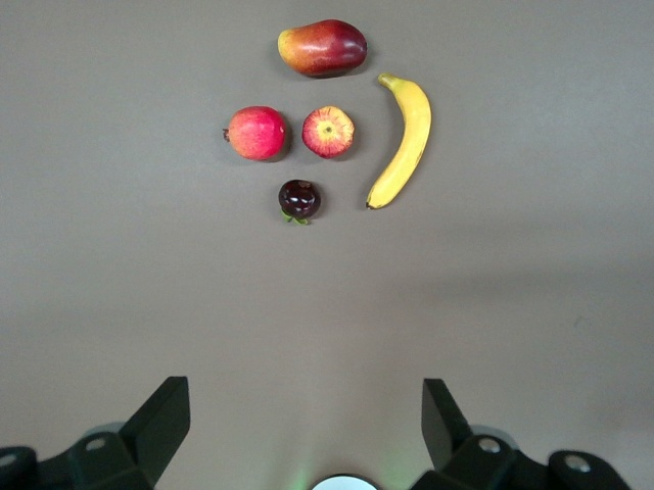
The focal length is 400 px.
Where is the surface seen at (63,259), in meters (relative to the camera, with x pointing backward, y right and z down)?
(-0.659, -0.447, 0.017)

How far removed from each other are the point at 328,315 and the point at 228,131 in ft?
1.048

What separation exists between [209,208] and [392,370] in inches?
15.55

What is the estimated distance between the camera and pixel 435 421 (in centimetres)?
13.1

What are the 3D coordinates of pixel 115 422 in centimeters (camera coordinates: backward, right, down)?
(-70.9, -38.7, 31.2)

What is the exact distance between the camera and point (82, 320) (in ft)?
2.220

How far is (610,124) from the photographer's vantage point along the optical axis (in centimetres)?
56.0

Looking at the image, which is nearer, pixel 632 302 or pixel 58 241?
pixel 632 302

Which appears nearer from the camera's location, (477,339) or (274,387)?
(477,339)

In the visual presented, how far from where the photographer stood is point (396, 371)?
65.1cm

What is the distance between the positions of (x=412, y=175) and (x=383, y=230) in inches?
3.67

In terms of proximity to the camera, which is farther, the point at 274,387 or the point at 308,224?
the point at 274,387

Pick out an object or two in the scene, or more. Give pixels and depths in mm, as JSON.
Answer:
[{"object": "yellow banana", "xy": [403, 143], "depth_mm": 555}, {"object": "dark-red-and-orange mango", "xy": [322, 48], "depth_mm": 520}, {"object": "plain red round fruit", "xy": [257, 134], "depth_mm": 530}, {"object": "small dark purple fruit", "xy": [299, 199], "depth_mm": 560}, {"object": "mottled red-and-yellow apple", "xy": [328, 131], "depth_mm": 531}]

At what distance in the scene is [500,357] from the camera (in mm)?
634

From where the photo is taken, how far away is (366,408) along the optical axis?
668 mm

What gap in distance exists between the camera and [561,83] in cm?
55.5

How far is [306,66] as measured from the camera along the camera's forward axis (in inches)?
21.19

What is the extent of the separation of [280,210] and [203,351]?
0.277 m
